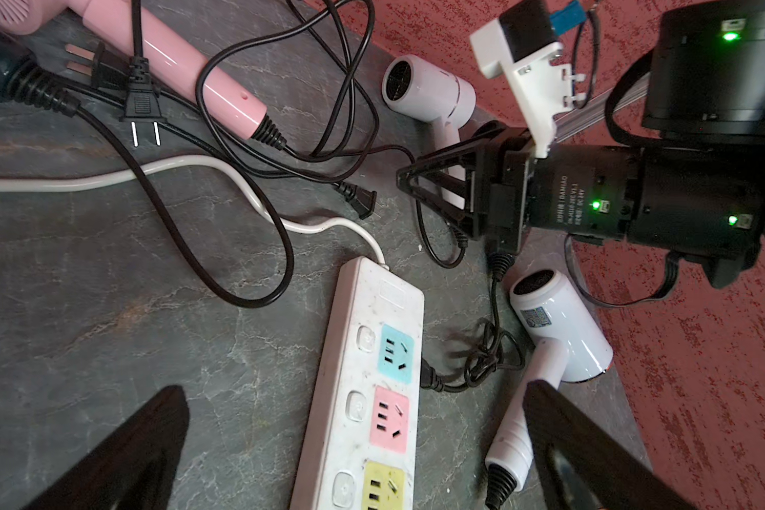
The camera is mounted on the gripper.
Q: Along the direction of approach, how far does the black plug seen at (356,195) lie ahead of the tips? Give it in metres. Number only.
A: 0.239
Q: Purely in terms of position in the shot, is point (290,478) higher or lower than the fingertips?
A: lower
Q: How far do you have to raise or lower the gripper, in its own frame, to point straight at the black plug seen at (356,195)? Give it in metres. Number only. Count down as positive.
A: +0.055
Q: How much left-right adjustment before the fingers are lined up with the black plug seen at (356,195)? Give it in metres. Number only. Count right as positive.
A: +0.002
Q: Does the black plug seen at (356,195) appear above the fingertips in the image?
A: yes
